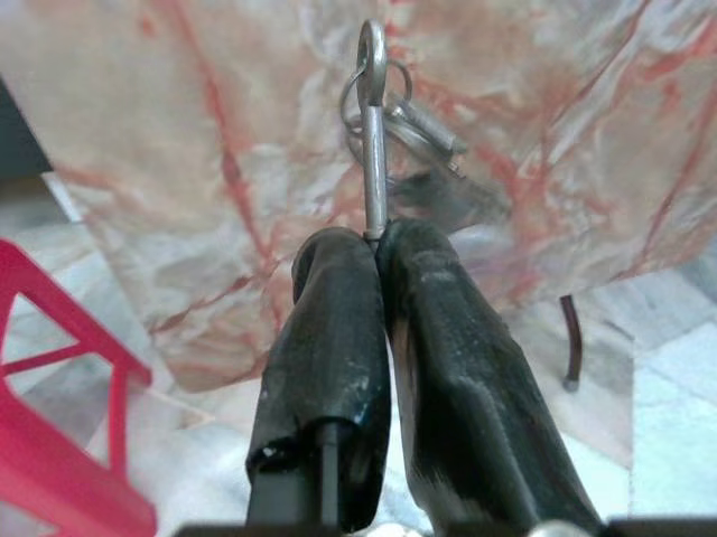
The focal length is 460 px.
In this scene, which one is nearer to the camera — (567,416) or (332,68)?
(332,68)

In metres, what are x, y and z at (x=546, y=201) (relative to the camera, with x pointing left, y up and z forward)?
(-0.242, 0.077, 0.549)

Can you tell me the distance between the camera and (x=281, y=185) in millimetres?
432

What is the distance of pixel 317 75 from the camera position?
1.227ft

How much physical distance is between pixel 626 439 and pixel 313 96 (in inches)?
33.19

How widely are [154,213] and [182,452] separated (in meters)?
0.579

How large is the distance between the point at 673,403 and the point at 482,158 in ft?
2.447

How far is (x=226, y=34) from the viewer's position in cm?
33.7

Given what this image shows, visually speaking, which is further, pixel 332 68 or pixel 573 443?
pixel 573 443

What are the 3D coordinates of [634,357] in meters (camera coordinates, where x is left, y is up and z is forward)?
(-0.609, -0.199, 0.945)

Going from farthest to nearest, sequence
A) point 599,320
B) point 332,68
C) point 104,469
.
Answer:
point 599,320 → point 104,469 → point 332,68

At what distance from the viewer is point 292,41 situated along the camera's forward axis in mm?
352

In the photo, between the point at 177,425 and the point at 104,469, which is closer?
the point at 104,469

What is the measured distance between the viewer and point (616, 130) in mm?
509

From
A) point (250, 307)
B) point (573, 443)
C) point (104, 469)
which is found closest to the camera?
point (250, 307)

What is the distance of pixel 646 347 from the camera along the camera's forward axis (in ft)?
3.156

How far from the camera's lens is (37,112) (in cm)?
33.7

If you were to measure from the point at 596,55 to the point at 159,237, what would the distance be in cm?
46.3

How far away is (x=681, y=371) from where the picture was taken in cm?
92.0

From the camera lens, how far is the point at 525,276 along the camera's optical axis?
63.9 cm

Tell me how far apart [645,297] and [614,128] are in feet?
2.393

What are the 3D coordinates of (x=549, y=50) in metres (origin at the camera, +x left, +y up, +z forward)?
(-0.189, 0.201, 0.418)

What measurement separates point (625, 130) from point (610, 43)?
12.1 cm
